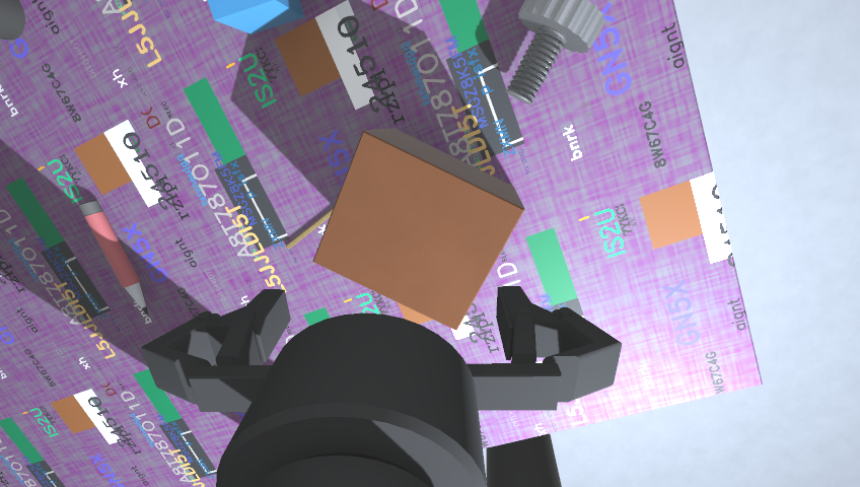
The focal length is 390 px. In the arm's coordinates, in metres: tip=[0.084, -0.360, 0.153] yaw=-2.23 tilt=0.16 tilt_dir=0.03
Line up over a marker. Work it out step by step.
Marker: at (113, 251)
Going straight down, the gripper lands at: (412, 260)
Offset right in the picture ≈ -0.272 m
Offset up in the picture ≈ -0.023 m, after correcting for the viewing angle (in raw pixels, the point is above the landing spot)
Picture right, in the arm's axes = (cos(yaw), sin(yaw)) = (cos(-2.23), sin(-2.23)) = (-0.612, -0.790)
Picture up, in the arm's axes = (-sin(yaw), cos(yaw)) = (0.790, -0.612)
Move = offset right · picture right + offset up · picture up = -0.272 · (-0.612, -0.790) + (-0.023) · (0.790, -0.612) = (0.148, 0.229) m
New position = tip + move = (0.084, -0.360) + (0.148, 0.229) = (0.232, -0.131) m
Distance to move = √(0.148² + 0.229²) = 0.273 m
Lined up already (within 0.02 m)? 0.273 ≥ 0.02, so no
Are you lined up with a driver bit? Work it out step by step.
Driver bit: at (309, 229)
Going straight down, the gripper lands at: (412, 260)
Offset right in the picture ≈ -0.097 m
Offset up in the picture ≈ -0.003 m
Picture right, in the arm's axes = (cos(yaw), sin(yaw)) = (cos(-2.23), sin(-2.23)) = (-0.612, -0.790)
Picture up, in the arm's axes = (-sin(yaw), cos(yaw)) = (0.790, -0.612)
Move = offset right · picture right + offset up · picture up = -0.097 · (-0.612, -0.790) + (-0.003) · (0.790, -0.612) = (0.057, 0.078) m
New position = tip + move = (0.084, -0.360) + (0.057, 0.078) = (0.141, -0.282) m
Distance to move = √(0.057² + 0.078²) = 0.097 m
Lined up (within 0.02 m)? 0.097 ≥ 0.02, so no
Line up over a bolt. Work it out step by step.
Bolt: at (551, 35)
Going straight down, the gripper lands at: (412, 260)
Offset right in the picture ≈ 0.077 m
Offset up in the picture ≈ 0.124 m
Picture right, in the arm's axes = (cos(yaw), sin(yaw)) = (cos(-2.23), sin(-2.23)) = (-0.612, -0.790)
Picture up, in the arm's axes = (-sin(yaw), cos(yaw)) = (0.790, -0.612)
Move = offset right · picture right + offset up · picture up = 0.077 · (-0.612, -0.790) + 0.124 · (0.790, -0.612) = (0.051, -0.137) m
New position = tip + move = (0.084, -0.360) + (0.051, -0.137) = (0.135, -0.497) m
Distance to move = √(0.051² + (-0.137)²) = 0.146 m
Lined up already (within 0.02 m)? 0.146 ≥ 0.02, so no
